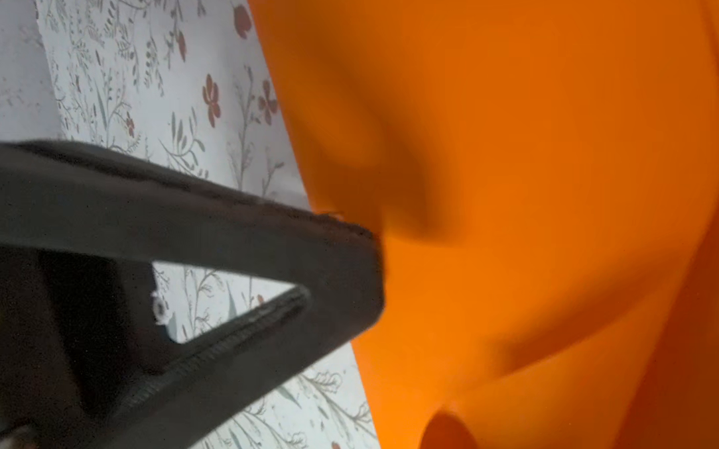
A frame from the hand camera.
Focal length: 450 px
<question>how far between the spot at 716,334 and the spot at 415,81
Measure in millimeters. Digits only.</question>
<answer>65</answer>
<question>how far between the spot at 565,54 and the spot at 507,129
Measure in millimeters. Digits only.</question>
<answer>14</answer>
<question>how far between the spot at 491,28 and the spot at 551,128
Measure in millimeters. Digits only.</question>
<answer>19</answer>
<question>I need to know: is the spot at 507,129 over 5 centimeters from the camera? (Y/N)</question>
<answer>Y</answer>
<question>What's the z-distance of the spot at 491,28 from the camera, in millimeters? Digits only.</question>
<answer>73</answer>
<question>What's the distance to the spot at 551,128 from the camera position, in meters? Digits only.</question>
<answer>0.067</answer>
